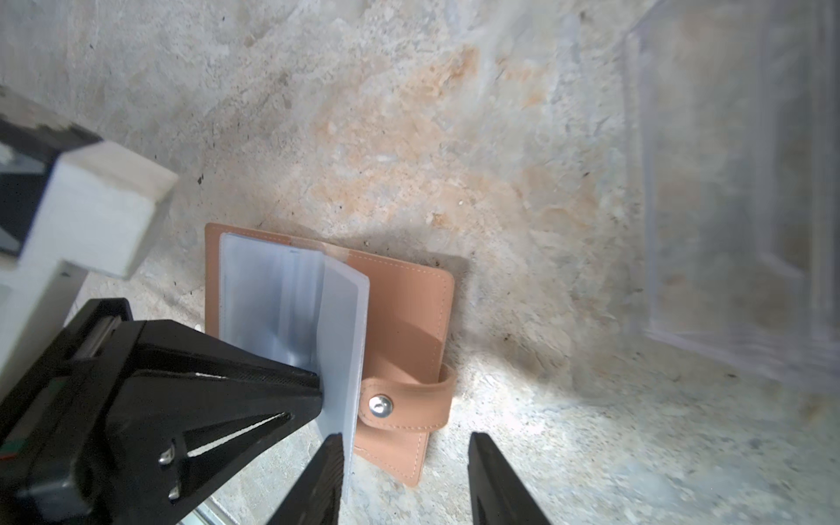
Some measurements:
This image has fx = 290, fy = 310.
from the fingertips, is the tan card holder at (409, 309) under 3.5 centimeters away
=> no
